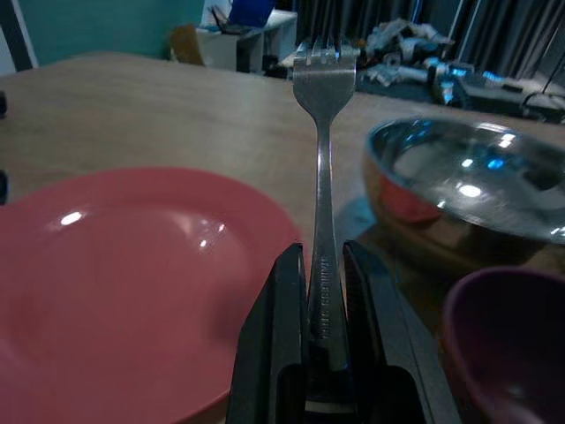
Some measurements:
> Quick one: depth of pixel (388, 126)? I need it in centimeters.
25.0cm
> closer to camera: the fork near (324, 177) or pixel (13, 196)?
the fork near (324, 177)
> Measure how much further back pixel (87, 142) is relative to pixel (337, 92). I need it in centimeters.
19.6cm
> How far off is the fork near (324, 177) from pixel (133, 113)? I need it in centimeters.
36.1cm
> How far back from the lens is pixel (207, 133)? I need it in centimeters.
39.4cm
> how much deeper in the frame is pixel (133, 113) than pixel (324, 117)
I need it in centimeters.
26.7cm
